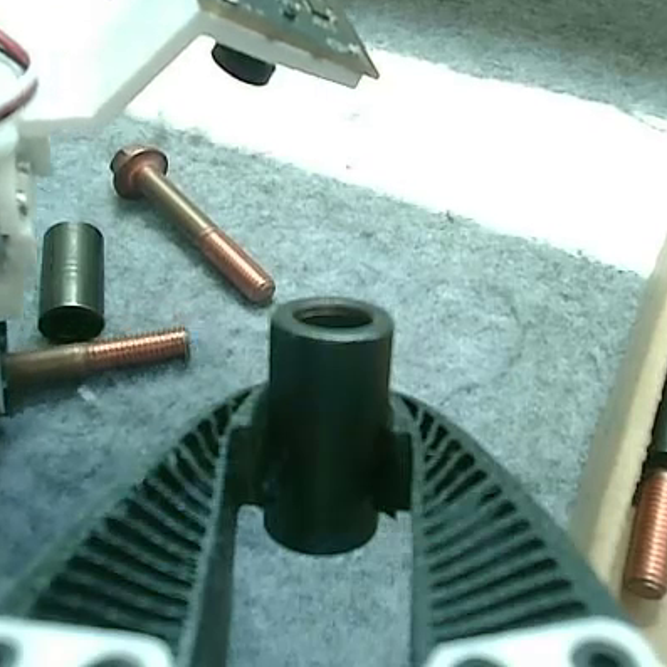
The black sleeve is approximately 2 centimeters in width.
The black sleeve sits 11 centimeters from the camera.
Along its longest axis, the black sleeve measures 4 centimeters.
